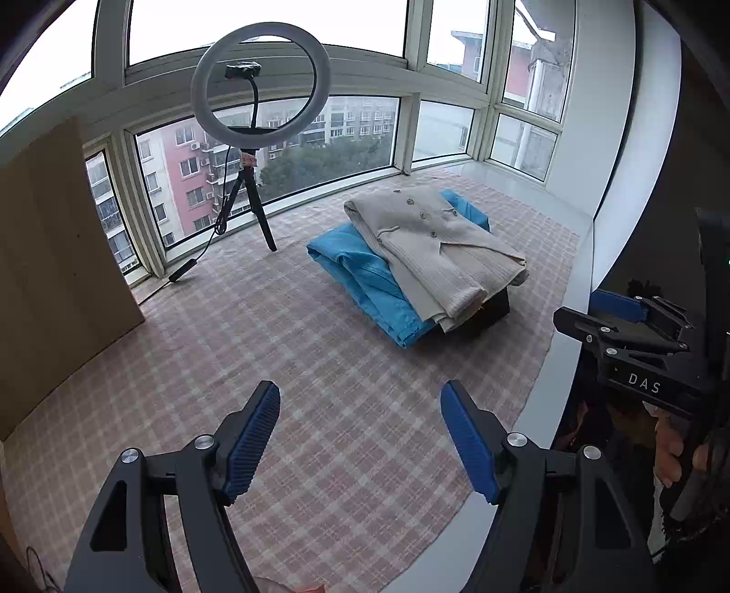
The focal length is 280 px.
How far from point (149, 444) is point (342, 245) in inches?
15.86

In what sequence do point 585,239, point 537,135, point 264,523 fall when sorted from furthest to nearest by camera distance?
point 537,135 > point 585,239 > point 264,523

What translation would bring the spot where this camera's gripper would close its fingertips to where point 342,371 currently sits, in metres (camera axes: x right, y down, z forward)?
(-0.023, 0.045, 0.243)

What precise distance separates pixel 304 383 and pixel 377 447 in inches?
4.91

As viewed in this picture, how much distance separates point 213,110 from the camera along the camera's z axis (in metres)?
0.384

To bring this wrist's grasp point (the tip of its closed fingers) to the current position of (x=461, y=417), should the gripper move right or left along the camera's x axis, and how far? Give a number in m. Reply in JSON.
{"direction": "right", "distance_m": 0.037}

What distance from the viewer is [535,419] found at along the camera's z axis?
0.329m

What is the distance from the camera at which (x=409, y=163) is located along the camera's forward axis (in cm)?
93.7

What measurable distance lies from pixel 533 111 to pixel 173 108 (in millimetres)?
1622

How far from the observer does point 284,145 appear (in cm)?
60.8

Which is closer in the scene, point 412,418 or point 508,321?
point 412,418

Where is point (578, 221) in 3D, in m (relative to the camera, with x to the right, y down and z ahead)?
(0.988, -0.411, 0.936)

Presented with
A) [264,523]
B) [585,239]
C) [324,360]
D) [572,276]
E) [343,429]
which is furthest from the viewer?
[585,239]

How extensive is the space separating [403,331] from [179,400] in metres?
0.326

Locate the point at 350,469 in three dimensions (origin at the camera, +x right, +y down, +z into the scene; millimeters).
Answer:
(-10, 176, 283)

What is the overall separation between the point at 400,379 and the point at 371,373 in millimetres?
40

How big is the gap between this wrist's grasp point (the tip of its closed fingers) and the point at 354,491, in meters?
0.210

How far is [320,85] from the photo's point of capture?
37.7 centimetres

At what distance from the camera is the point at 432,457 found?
0.295 metres

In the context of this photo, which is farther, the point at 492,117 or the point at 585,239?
the point at 492,117

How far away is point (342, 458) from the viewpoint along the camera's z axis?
0.291 m

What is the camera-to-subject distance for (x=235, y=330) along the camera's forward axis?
407mm

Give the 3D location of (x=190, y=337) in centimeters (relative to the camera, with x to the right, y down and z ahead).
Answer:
(-26.8, 4.0, 38.9)

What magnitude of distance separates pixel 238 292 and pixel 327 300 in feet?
0.534

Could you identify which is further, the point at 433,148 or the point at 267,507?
the point at 433,148

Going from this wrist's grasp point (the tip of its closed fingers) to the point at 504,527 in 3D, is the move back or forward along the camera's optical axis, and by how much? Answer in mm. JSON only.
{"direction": "back", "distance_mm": 87}

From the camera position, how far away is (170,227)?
50.4cm
